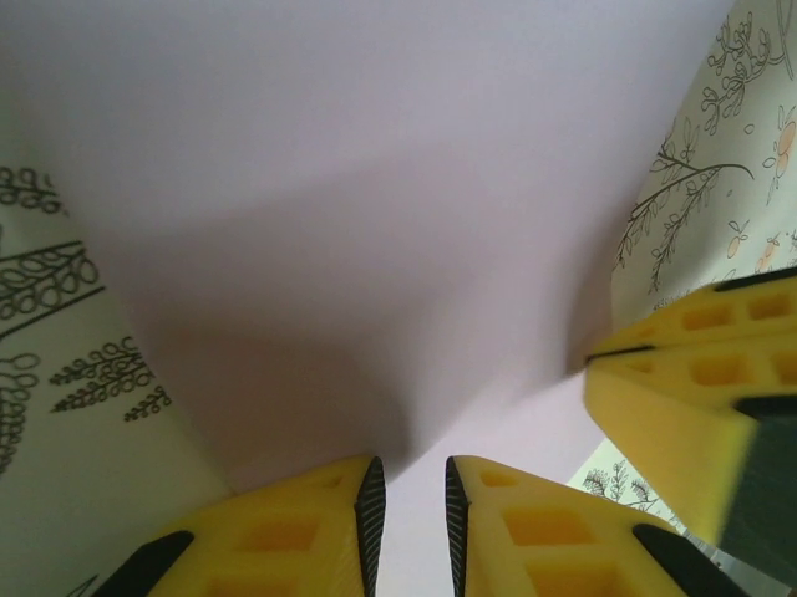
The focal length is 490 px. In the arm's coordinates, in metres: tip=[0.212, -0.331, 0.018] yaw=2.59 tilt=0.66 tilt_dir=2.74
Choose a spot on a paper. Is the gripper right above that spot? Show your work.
Paper: pixel (374, 187)
Spot straight below the gripper: (398, 464)
Offset right in the picture ≈ -0.004 m
Offset up in the picture ≈ 0.055 m
Picture right, in the arm's axes = (cos(yaw), sin(yaw)) = (cos(2.59), sin(2.59)) = (-0.852, 0.524)
Picture up, in the arm's axes = (-sin(yaw), cos(yaw)) = (-0.524, -0.852)
Move = offset right * picture right + offset up * picture up = -0.004 * (-0.852, 0.524) + 0.055 * (-0.524, -0.852) = (-0.025, -0.049) m
Goal = tip + move = (0.212, -0.331) + (-0.025, -0.049) = (0.187, -0.380) m
Length of the move = sqrt((-0.025)^2 + (-0.049)^2) = 0.055 m
Lined up (within 0.02 m)? 0.055 >= 0.02, so no
